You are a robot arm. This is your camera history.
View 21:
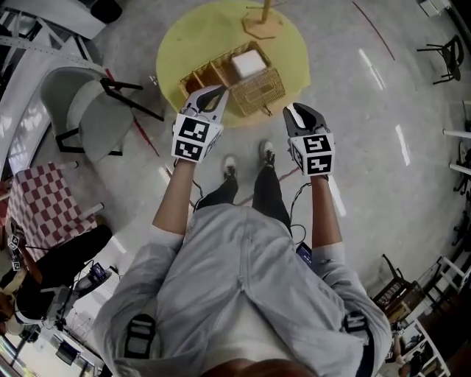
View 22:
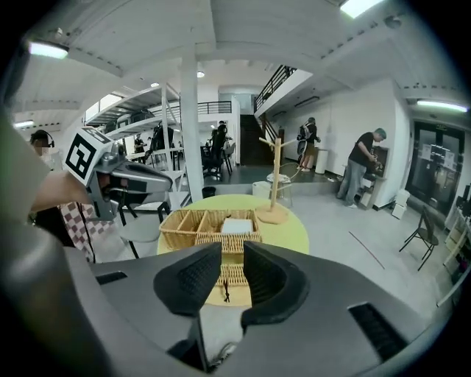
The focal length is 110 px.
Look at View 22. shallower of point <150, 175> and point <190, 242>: point <150, 175>
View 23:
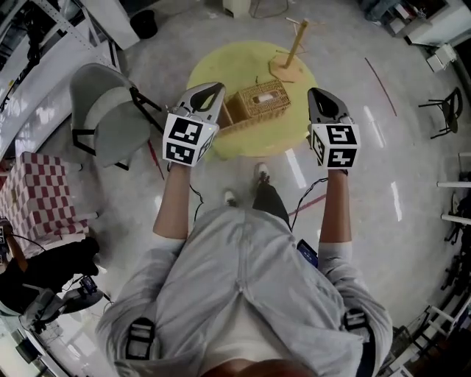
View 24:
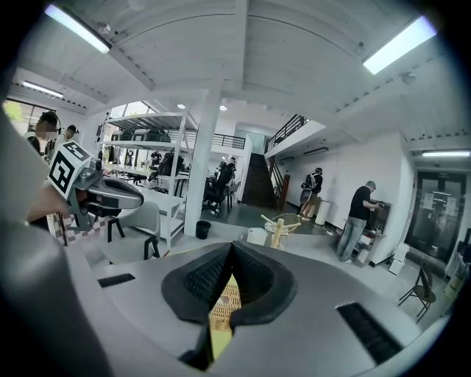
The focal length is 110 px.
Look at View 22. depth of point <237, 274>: 23.0 cm
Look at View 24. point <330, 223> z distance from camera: 263.2 cm
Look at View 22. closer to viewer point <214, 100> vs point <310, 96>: point <310, 96>
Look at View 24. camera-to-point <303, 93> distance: 145.4 cm
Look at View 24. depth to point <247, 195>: 421.9 cm
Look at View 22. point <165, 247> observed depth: 33.0 cm
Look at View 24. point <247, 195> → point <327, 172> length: 296.5 cm
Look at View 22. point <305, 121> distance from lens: 351.3 cm
